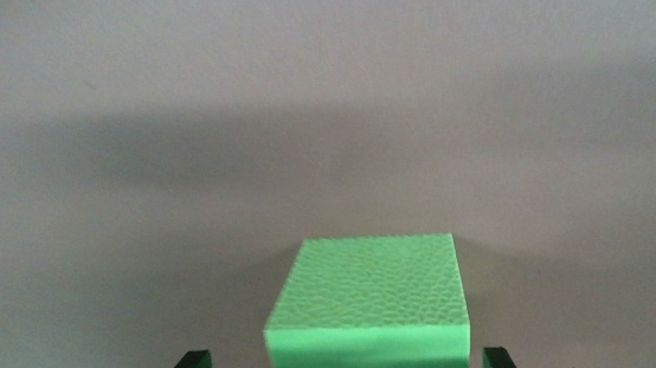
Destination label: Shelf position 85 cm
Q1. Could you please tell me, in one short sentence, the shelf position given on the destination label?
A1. The shelf position on the label is 85 cm.

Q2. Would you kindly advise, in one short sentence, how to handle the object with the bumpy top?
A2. Grip it gently by its opposite sides so that it isn't squashed.

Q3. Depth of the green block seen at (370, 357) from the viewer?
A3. 13.2 centimetres.

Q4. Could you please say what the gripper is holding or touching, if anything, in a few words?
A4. Nothing clearly; a green block is between its fingertips

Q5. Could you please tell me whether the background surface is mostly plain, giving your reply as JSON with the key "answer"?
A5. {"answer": "yes"}

